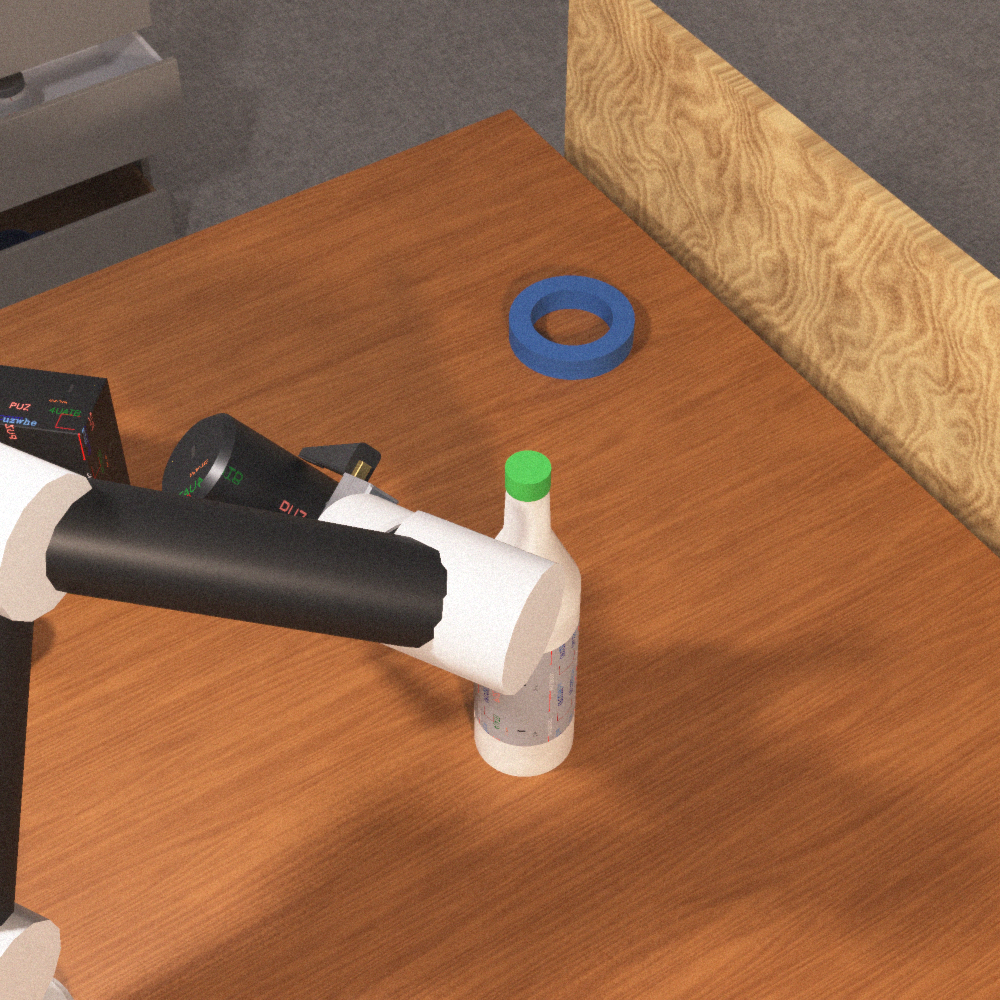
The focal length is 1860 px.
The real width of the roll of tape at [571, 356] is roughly 11 centimetres.
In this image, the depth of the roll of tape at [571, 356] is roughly 167 centimetres.
